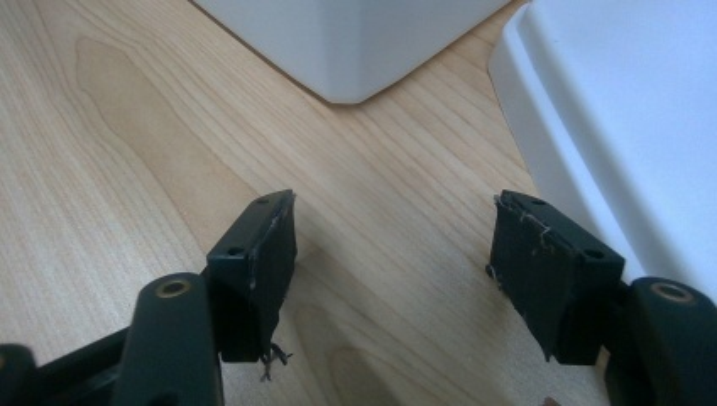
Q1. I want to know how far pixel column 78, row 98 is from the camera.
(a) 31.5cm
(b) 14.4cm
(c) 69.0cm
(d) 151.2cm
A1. (b) 14.4cm

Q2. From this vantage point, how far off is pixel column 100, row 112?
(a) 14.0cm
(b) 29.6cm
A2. (a) 14.0cm

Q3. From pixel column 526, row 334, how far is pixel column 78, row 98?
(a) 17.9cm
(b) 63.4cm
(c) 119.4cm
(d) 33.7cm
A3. (a) 17.9cm

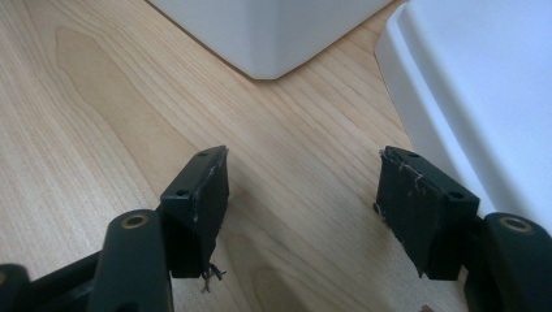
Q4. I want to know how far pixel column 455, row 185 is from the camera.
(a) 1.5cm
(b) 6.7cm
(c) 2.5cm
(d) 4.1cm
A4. (b) 6.7cm

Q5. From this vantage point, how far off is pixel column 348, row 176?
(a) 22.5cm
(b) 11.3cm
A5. (b) 11.3cm

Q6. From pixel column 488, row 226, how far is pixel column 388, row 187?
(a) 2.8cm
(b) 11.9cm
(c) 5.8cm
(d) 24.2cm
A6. (a) 2.8cm

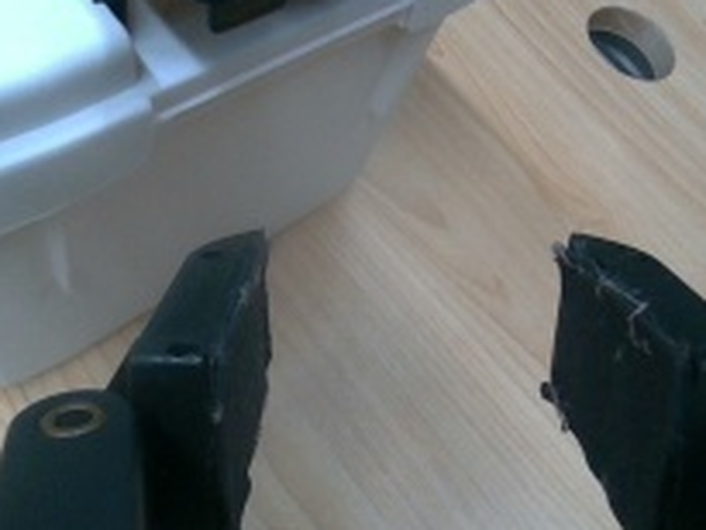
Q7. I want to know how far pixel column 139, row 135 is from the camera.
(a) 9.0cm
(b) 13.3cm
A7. (b) 13.3cm

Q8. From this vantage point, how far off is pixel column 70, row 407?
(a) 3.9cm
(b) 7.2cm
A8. (b) 7.2cm

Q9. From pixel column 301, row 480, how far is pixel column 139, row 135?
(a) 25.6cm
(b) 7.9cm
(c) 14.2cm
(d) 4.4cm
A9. (c) 14.2cm

